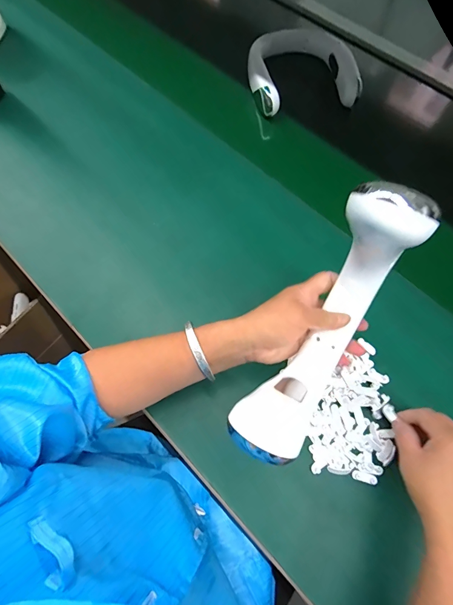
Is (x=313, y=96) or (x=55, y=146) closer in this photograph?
(x=55, y=146)

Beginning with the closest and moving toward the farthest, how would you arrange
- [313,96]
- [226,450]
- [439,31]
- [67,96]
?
[226,450]
[67,96]
[313,96]
[439,31]

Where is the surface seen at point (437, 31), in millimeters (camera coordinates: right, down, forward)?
(876, -1122, 1457)

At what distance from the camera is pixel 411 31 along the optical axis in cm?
149.4

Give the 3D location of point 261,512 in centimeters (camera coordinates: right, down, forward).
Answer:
(4.0, 23.8, 39.8)

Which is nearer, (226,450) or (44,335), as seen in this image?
(226,450)

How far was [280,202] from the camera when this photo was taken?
0.580 m

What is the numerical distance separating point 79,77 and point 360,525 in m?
0.862

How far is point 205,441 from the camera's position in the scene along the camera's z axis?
1.449 feet

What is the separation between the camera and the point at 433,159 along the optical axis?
1526 millimetres

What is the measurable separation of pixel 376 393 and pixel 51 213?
21.77 inches

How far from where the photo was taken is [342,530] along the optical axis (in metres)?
0.395

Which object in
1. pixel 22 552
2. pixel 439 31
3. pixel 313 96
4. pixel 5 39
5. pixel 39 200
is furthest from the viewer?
pixel 439 31

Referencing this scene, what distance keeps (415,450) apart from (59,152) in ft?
2.235

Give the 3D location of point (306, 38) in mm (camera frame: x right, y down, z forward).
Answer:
(158, -518, 690)

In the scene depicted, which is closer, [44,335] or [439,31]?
[44,335]

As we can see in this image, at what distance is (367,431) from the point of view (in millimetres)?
428

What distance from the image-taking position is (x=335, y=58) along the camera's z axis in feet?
2.209

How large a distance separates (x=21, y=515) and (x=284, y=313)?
0.263 meters

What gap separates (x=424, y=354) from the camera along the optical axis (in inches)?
22.76

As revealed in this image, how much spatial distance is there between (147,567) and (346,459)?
0.254 m

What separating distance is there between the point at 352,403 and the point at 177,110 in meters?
0.577

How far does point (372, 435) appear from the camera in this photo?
42.6cm
